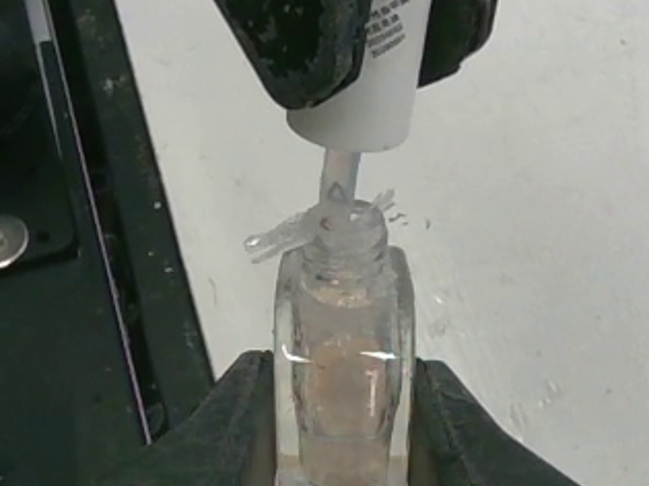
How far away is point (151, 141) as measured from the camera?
480 millimetres

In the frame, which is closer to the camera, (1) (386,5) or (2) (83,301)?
(1) (386,5)

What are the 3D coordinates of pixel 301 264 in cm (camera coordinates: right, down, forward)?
(-0.3, 0.3, 12.3)

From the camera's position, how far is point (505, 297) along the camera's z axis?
434 millimetres

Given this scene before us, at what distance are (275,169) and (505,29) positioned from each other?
159 millimetres

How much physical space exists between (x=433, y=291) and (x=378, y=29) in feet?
1.122

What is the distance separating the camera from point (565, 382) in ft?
1.357

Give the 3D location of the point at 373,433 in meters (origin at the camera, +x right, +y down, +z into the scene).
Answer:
(0.007, 0.027, 0.126)

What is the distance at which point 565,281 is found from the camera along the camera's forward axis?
17.23 inches

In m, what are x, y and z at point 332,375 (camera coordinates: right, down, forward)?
(0.001, 0.018, 0.123)

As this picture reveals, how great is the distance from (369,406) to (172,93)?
1.288 feet

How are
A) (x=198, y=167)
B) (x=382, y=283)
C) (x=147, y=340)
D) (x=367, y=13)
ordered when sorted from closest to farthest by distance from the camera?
(x=367, y=13), (x=382, y=283), (x=147, y=340), (x=198, y=167)

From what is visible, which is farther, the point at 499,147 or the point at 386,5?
the point at 499,147

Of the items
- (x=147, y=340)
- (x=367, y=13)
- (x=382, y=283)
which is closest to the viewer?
(x=367, y=13)

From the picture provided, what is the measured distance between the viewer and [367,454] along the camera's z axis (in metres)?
0.128

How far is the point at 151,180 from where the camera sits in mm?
473

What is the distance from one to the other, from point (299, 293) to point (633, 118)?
40.5 cm

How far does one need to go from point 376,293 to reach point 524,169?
1.185 feet

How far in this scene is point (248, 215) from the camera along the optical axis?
457 mm

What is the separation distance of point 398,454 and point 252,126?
0.367 meters

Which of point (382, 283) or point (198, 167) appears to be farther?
point (198, 167)

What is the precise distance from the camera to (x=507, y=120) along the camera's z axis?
481 millimetres

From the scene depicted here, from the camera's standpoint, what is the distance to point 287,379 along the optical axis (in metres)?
0.125
